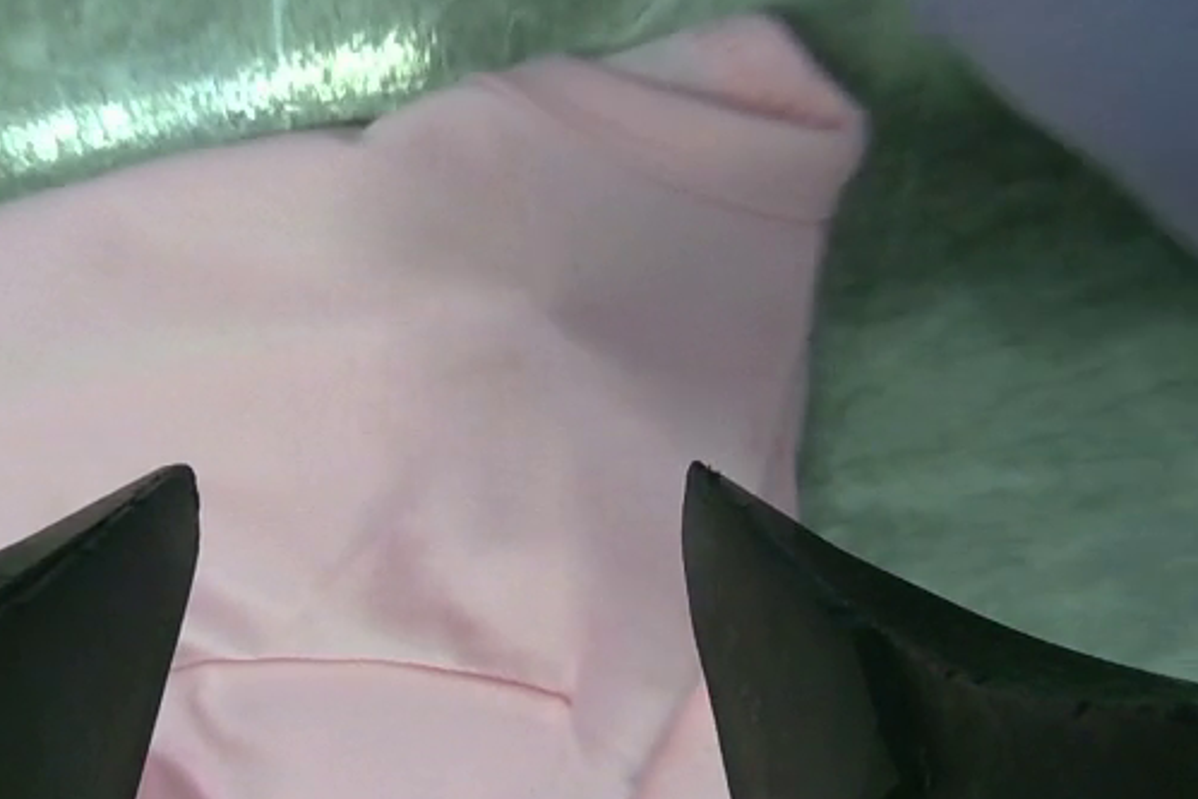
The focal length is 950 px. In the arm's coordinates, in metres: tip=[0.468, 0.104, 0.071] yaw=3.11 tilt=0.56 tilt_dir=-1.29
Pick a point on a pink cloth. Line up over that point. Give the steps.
Pink cloth: pixel (440, 341)
Where the gripper would land: (499, 369)
Offset right in the image ≈ -0.013 m
Offset up in the image ≈ 0.006 m
Image right, in the arm's axes = (cos(yaw), sin(yaw)) = (cos(3.11), sin(3.11)) = (-1.000, 0.032)
Image up, in the arm's axes = (-sin(yaw), cos(yaw)) = (-0.032, -1.000)
Move = offset right × image right + offset up × image up = -0.013 × (-1.000, 0.032) + 0.006 × (-0.032, -1.000) = (0.013, -0.006) m
New position = tip + move = (0.468, 0.104) + (0.013, -0.006) = (0.481, 0.098) m
Length of the move = √(0.013² + (-0.006)²) = 0.014 m
Already lined up (within 0.02 m)? 0.014 < 0.02, so yes
